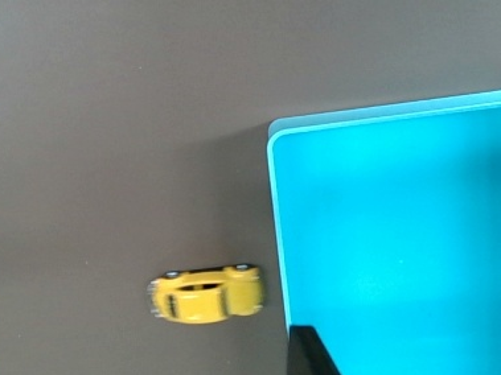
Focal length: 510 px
1. Give the sideways direction in the photo in which the tiny yellow beetle car must be moved to align with the gripper.
Left
2. Keeping the turquoise bin near (435, 219) where it is, which way must the tiny yellow beetle car be moved to reach it, right or left?
Right
3. Picture-wise, does getting the tiny yellow beetle car to the turquoise bin near (435, 219) require moving it down or up?
Up
